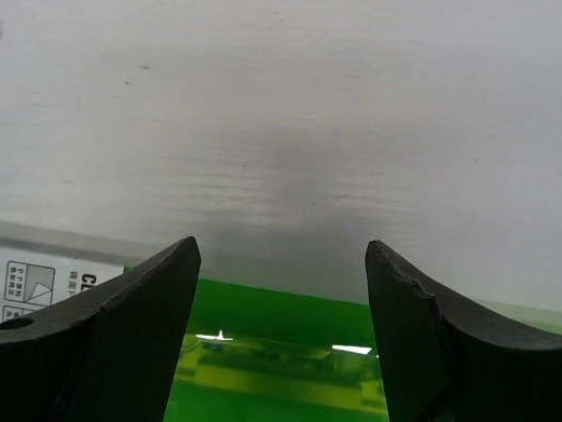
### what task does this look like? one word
grasping

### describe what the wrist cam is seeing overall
A pale grey, lightly scuffed surface fills most of the view. Along the bottom is a shiny green object with a yellowish band, and a white printed label sits at the lower left. Two black gripper fingers reach in from the bottom corners, spread apart in front of the green object.

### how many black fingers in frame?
two

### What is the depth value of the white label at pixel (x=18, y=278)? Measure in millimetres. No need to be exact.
181

